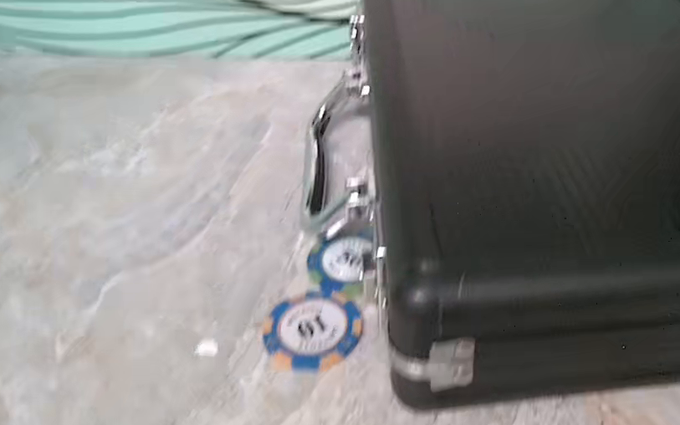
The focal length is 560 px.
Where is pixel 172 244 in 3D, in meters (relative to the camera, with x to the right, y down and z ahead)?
(-0.076, 0.017, 0.291)

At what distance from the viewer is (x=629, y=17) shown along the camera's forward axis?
1.035 ft

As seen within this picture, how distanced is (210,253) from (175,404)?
81mm

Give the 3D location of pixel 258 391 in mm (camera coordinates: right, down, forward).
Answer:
(-29, 65, 220)

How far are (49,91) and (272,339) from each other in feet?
0.856

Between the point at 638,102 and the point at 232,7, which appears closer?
the point at 638,102

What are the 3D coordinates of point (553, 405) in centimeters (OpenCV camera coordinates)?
(8.3, 7.0, 20.0)

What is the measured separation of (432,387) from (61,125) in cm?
28.9

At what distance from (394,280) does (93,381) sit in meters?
0.129

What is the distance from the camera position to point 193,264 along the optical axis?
0.279 meters

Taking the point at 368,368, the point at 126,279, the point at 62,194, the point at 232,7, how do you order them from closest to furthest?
the point at 368,368, the point at 126,279, the point at 62,194, the point at 232,7

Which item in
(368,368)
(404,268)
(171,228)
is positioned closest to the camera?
(404,268)

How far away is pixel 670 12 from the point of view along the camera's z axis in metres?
0.320

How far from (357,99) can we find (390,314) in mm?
222

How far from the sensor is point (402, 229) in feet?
0.613

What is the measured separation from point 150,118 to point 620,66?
27.5cm

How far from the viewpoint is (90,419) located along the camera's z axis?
219mm

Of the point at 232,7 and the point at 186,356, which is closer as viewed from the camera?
the point at 186,356

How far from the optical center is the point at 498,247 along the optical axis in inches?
6.89

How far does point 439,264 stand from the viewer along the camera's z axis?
17.1cm

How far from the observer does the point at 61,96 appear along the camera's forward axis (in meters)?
0.411

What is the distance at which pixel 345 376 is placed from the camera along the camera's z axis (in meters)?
0.221

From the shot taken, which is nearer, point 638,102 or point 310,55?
point 638,102
